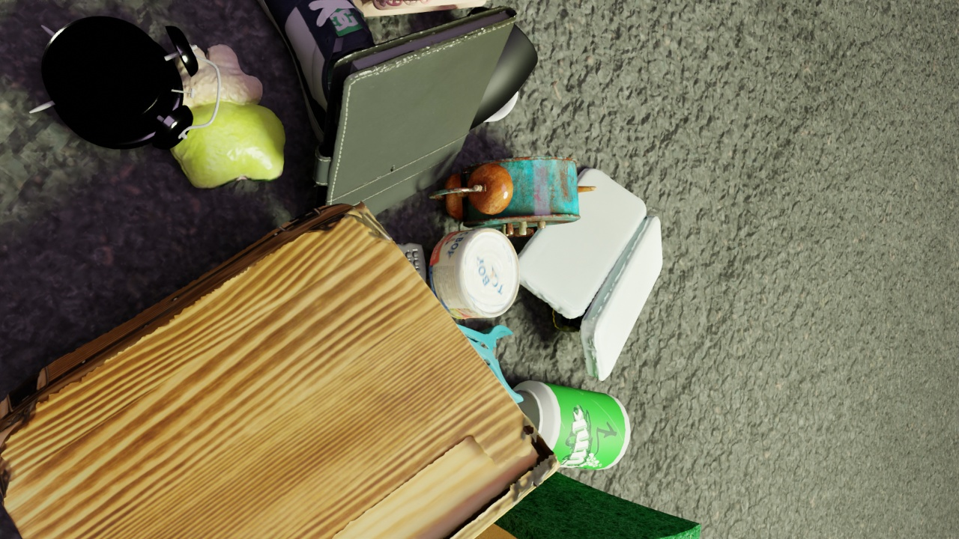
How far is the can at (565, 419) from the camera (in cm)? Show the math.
Edge pixels: (519, 407), (630, 427)
Actual span ≈ 12.5 cm
Span in the image = √((630 − 519)² + (427 − 407)²) = 113 px
Focal length ≈ 690 px
Distance = focal length × actual span / span in the image = 690 × 12.5 / 113 = 76.3 cm
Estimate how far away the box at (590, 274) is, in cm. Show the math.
Edge pixels: (583, 169), (602, 380)
Actual span ≈ 23.9 cm
Span in the image = √((602 − 583)² + (380 − 169)²) = 212 px
Distance = focal length × actual span / span in the image = 690 × 23.9 / 212 = 77.8 cm
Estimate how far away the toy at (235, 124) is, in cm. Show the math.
Edge pixels: (216, 44), (216, 187)
Actual span ≈ 11.5 cm
Span in the image = 187 − 44 = 143 px
Distance = focal length × actual span / span in the image = 690 × 11.5 / 143 = 55.5 cm
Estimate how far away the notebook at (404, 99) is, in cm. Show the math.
Edge pixels: (511, 9), (327, 204)
Actual span ≈ 22.4 cm
Span in the image = √((511 − 327)² + (204 − 9)²) = 268 px
Distance = focal length × actual span / span in the image = 690 × 22.4 / 268 = 57.7 cm
